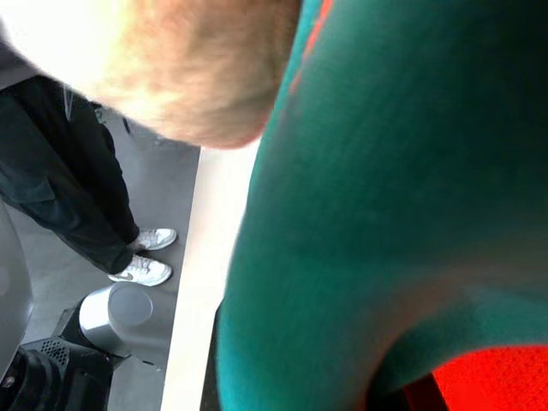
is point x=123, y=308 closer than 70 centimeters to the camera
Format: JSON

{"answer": true}

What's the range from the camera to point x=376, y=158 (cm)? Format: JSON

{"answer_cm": 4.7}

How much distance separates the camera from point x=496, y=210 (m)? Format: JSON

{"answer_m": 0.048}

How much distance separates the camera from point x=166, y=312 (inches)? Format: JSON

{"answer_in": 16.2}

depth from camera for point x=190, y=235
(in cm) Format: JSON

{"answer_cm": 32.5}

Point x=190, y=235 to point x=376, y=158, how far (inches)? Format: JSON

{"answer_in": 11.6}

